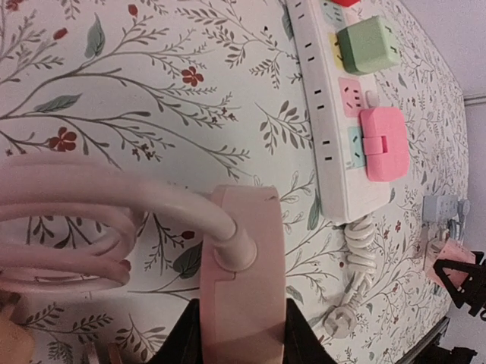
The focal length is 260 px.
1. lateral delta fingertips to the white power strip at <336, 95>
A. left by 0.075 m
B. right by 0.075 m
B. right by 0.075 m
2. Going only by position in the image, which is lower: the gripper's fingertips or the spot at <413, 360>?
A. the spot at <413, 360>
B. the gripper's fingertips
A. the spot at <413, 360>
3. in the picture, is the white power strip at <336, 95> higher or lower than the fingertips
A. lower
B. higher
B. higher
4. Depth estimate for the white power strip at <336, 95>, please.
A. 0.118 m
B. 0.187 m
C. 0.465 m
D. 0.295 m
B. 0.187 m
